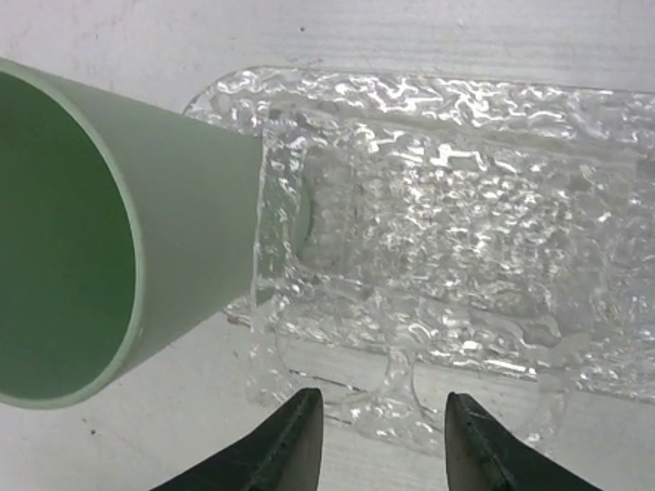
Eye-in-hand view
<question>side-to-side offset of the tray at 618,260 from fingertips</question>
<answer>9.1 cm to the right.</answer>
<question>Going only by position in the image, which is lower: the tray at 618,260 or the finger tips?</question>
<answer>The finger tips.</answer>
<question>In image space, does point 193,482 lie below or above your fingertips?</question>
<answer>Below.</answer>
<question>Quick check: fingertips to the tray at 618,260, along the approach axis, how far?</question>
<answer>8.5 cm.</answer>
